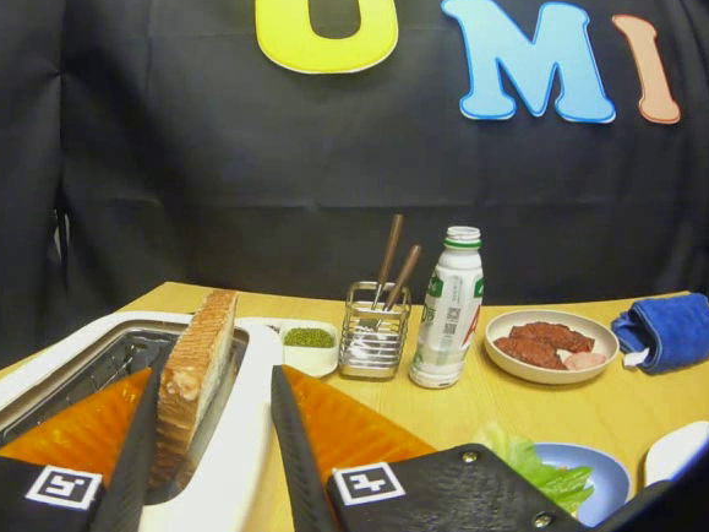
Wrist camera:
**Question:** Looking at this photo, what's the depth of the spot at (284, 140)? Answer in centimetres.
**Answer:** The depth is 71.4 centimetres.

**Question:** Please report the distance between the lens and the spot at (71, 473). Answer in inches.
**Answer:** I'd say 2.3 inches.

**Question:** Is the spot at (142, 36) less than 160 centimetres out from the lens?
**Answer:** Yes

